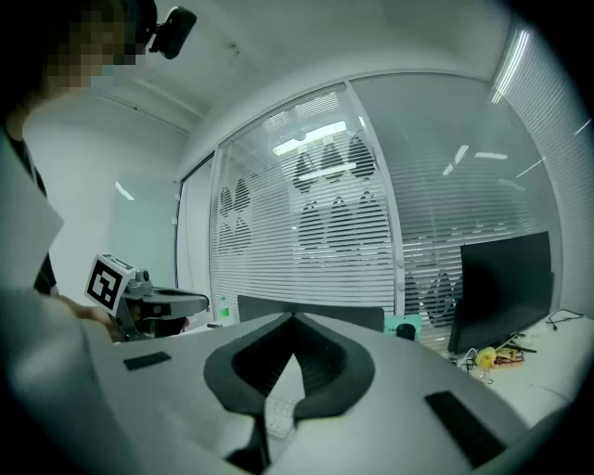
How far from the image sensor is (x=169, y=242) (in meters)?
1.450

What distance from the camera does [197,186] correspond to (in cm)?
144.3

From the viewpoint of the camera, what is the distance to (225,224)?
41.88 inches

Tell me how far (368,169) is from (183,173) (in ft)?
7.485

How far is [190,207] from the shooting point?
57.95 inches

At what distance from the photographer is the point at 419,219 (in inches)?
19.61

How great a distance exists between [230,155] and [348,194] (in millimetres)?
1140

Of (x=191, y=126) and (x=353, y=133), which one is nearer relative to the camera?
(x=353, y=133)

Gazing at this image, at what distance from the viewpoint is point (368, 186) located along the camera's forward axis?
2.043 feet

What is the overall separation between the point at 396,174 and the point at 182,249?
217.7 cm

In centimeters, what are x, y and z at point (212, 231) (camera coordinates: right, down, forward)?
(-72.9, -7.2, 111.3)

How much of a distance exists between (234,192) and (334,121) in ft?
2.934

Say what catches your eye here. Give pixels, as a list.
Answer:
- keyboard (276, 417)

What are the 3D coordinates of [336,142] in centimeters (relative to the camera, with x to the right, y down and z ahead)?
(23.8, -57.2, 70.8)

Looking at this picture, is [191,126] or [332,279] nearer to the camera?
[332,279]

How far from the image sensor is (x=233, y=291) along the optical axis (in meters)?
0.955

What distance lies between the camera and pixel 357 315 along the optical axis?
1.745 ft

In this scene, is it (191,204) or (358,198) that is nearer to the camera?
(358,198)
